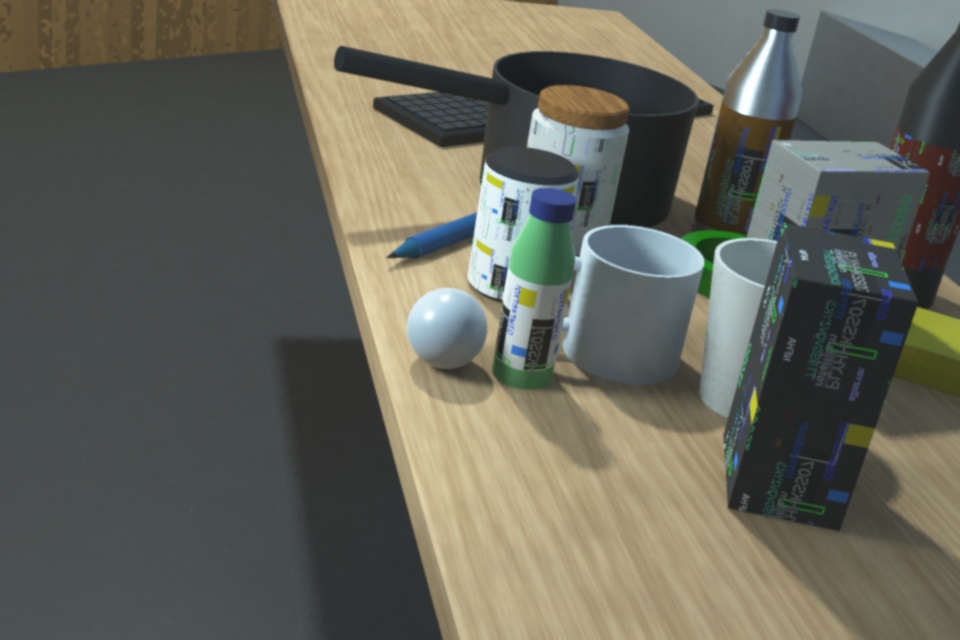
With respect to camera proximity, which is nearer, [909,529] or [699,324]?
[909,529]

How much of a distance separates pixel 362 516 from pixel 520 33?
2.435 feet

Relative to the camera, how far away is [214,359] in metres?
2.044

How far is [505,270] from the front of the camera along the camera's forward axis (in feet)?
3.086

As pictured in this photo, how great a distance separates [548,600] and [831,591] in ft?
0.557

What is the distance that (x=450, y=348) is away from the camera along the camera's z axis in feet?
2.689

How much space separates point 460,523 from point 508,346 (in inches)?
6.81

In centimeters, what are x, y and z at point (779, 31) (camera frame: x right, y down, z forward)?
(26.4, -25.4, 105.7)

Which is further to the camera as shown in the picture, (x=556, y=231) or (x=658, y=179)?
(x=658, y=179)

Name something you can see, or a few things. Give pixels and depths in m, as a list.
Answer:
- bottle [536, 293]: 0.807 m

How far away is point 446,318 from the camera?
817 mm

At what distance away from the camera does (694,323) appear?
975mm

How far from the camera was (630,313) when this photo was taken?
2.771 ft

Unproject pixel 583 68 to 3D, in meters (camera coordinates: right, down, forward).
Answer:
(0.108, -0.262, 1.247)

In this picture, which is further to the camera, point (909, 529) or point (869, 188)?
point (869, 188)

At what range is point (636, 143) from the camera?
1087mm

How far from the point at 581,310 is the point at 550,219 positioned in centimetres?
10.3

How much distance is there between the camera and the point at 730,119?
1087 millimetres
